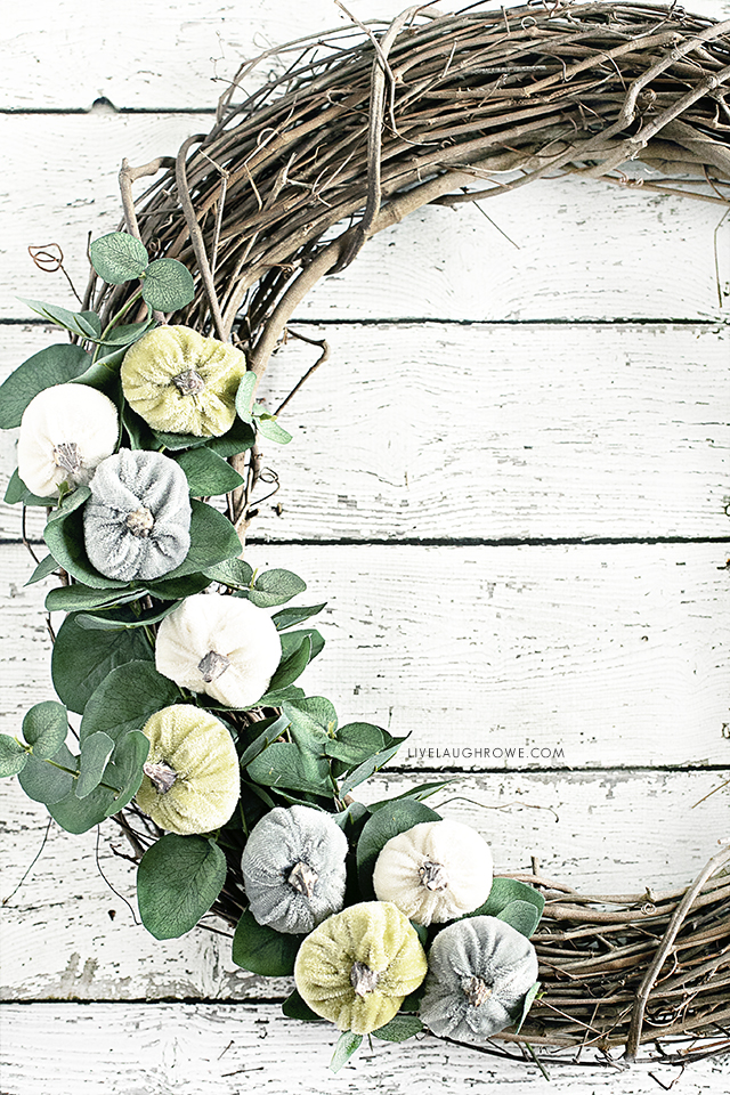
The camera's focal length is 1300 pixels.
the cream velvet pumpkin at (219, 648) width estimate: 0.062 m
estimated width of the gray velvet pumpkin at (137, 516): 0.063 m
the olive green pumpkin at (361, 966) span across: 0.065 m
the eucalyptus leaf at (94, 660) width: 0.055 m
